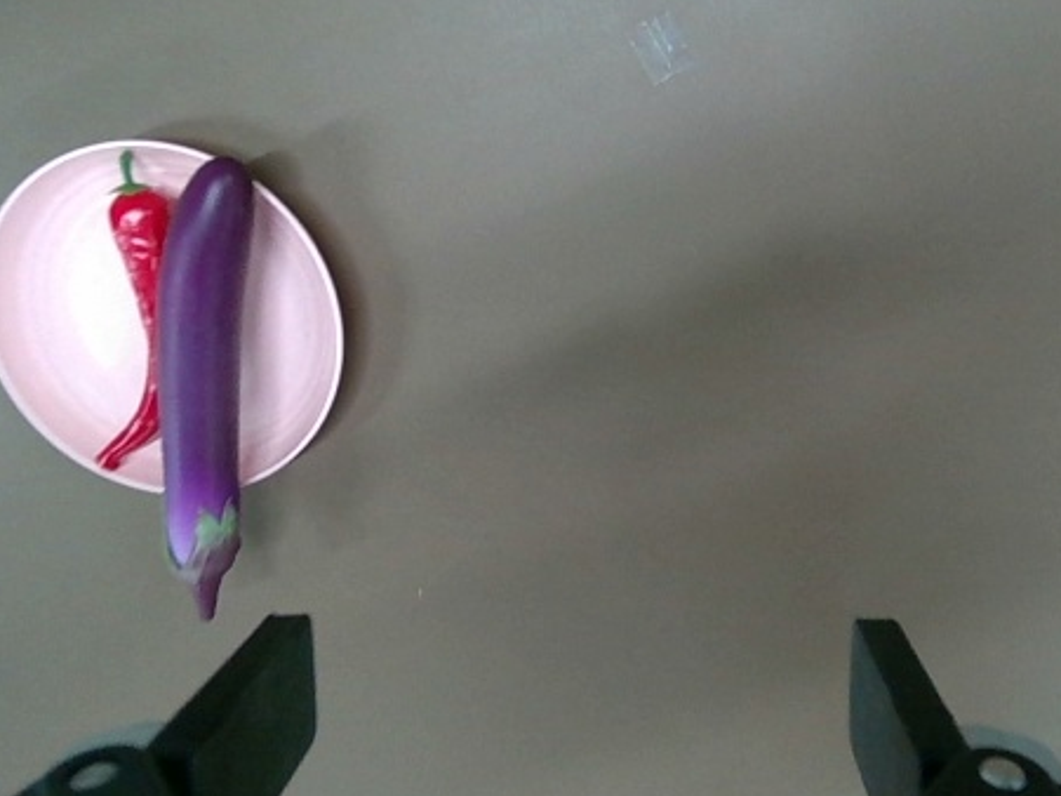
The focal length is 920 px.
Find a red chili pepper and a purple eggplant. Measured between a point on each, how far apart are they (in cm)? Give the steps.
Red chili pepper: at (135, 246), depth ≈ 46.7 cm
Purple eggplant: at (203, 354), depth ≈ 45.3 cm
Gap across the image ≈ 6.9 cm
Depth gap = 46.7 − 45.3 = 1.4 cm
Distance = √(gap across the image² + depth gap²) = √(6.9² + 1.4²) = 7.0 cm
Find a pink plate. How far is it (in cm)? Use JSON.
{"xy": [50, 307], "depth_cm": 49.5}
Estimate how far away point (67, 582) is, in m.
0.56
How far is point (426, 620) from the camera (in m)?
0.56
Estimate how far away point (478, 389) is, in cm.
51.3
